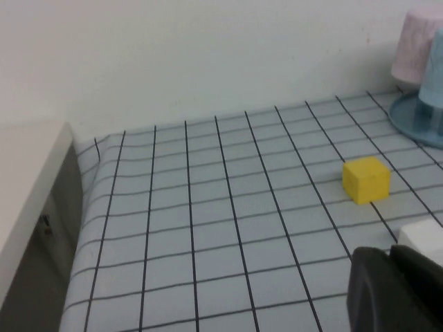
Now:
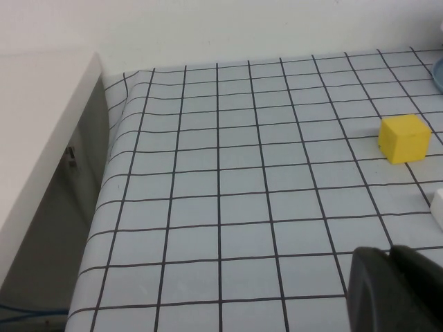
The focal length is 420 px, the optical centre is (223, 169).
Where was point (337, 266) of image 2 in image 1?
[313, 312]
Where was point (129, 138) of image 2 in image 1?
[102, 203]
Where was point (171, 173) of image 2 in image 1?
[144, 234]
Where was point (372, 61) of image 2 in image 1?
[331, 108]
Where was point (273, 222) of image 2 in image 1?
[247, 274]
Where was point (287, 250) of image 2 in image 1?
[264, 301]
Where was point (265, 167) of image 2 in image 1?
[237, 219]
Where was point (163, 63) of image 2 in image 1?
[133, 126]
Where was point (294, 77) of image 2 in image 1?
[260, 129]
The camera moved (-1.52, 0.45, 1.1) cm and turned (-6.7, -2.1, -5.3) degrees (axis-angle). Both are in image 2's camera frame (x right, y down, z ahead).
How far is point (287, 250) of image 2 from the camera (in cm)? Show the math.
In image 1: (264, 301)
Lens distortion: small
Without the rotation = (264, 301) rotated by (6.7, 2.1, 5.3) degrees = (268, 253)
Shift in x = 268 − 287 = -19 px
Pixels from centre = 268 − 223 = 45 px
Depth = (focal length × move right − pixels from centre × move ahead) ÷ shift = (420 × (-1.52) − 45 × 1.1) ÷ (-19) = (-638.4 − 49.5) ÷ (-19) = -687.9 ÷ (-19) = 36.2 cm
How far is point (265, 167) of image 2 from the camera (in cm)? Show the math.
In image 1: (237, 219)
Lens distortion: small
Without the rotation = (237, 219) rotated by (6.7, 2.1, 5.3) degrees = (250, 172)
Shift in x = 250 − 265 = -15 px
Pixels from centre = 250 − 223 = 27 px
Depth = (focal length × move right − pixels from centre × move ahead) ÷ shift = (420 × (-1.52) − 27 × 1.1) ÷ (-15) = (-638.4 − 29.7) ÷ (-15) = -668.1 ÷ (-15) = 44.5 cm
